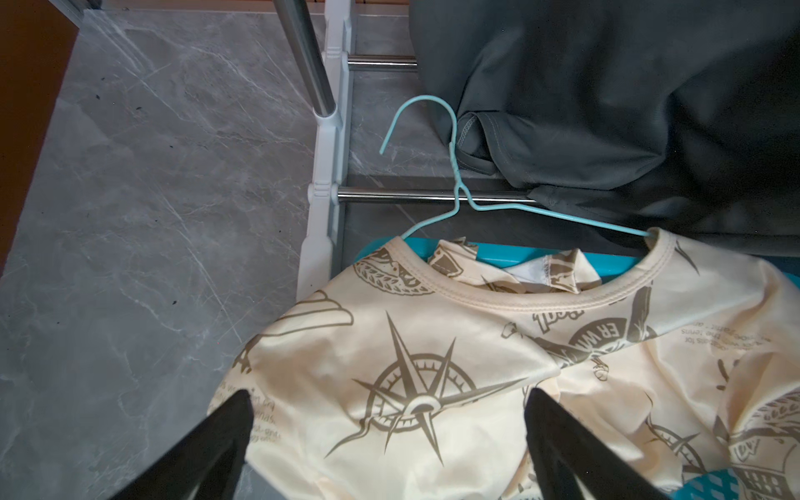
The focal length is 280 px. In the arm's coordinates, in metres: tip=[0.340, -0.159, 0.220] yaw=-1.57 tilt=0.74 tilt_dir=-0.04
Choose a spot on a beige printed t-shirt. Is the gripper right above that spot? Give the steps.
Beige printed t-shirt: at (387, 377)
Going straight down, the gripper lands at: (387, 367)
Gap right in the image ≈ 0.000 m
Gap up in the image ≈ -0.005 m
Image right, in the arm's axes = (cos(yaw), sin(yaw)) = (cos(-1.57), sin(-1.57)) = (0.001, -1.000)
Image up, in the arm's axes = (-sin(yaw), cos(yaw)) = (1.000, 0.001)
Move = gap right · image right + gap up · image up = 0.000 · (0.001, -1.000) + (-0.005) · (1.000, 0.001) = (-0.005, 0.000) m
Goal = tip + move = (0.340, -0.159) + (-0.005, 0.000) = (0.335, -0.159) m
Length of the move = √((-0.005)² + 0.000²) = 0.005 m
Lined up (within 0.02 m)? 0.005 < 0.02, so yes
